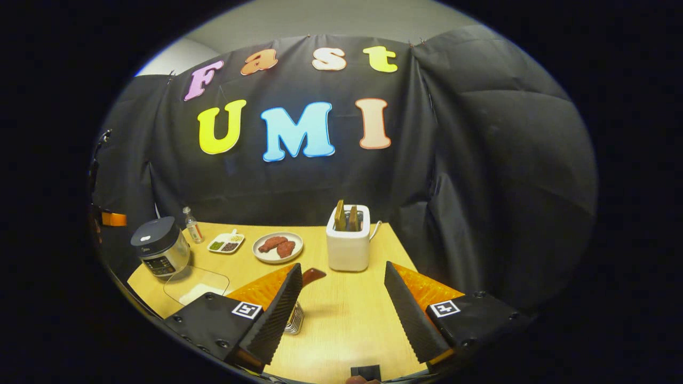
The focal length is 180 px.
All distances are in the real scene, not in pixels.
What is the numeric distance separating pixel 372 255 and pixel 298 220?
470 millimetres

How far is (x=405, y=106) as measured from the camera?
0.799 m

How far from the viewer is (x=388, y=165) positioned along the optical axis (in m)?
0.873

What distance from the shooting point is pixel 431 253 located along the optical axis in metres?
0.797

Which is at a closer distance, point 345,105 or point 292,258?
point 292,258

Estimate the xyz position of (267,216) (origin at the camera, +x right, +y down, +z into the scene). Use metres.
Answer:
(-0.392, 0.124, 0.850)

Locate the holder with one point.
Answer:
[293,320]

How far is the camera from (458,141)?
0.645 metres

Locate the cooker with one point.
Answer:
(159,248)

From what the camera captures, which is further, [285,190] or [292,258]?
[285,190]

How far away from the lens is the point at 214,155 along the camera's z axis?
2.408 ft

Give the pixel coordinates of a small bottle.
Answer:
(191,224)

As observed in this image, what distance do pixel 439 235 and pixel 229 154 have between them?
47.25 inches

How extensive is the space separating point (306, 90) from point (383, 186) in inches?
28.16

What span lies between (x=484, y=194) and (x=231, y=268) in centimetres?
104.2

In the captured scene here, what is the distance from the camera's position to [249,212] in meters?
0.835

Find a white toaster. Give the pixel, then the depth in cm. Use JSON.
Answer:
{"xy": [349, 237], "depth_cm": 44.0}

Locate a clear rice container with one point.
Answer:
(195, 285)

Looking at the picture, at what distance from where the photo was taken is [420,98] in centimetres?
76.9

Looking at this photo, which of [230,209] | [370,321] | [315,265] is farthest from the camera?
[230,209]

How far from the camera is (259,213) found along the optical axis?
0.842 metres

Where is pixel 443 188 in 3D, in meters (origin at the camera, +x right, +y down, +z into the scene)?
(0.534, -0.042, 0.779)
